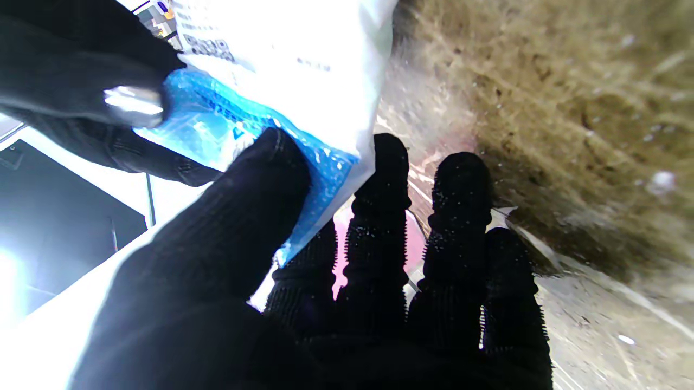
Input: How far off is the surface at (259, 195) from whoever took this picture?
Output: Estimated at 0.067 m.
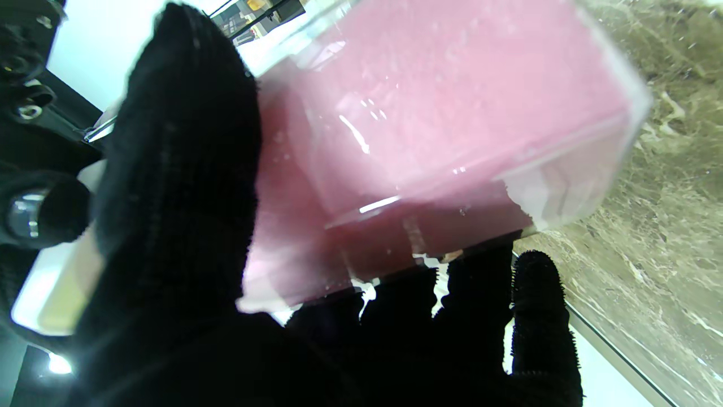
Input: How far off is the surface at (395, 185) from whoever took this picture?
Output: Estimated at 0.069 m.
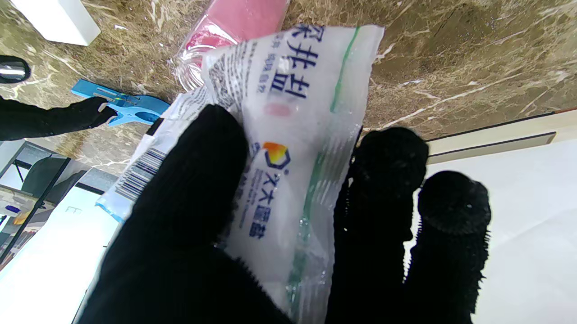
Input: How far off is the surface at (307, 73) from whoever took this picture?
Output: Estimated at 0.080 m.
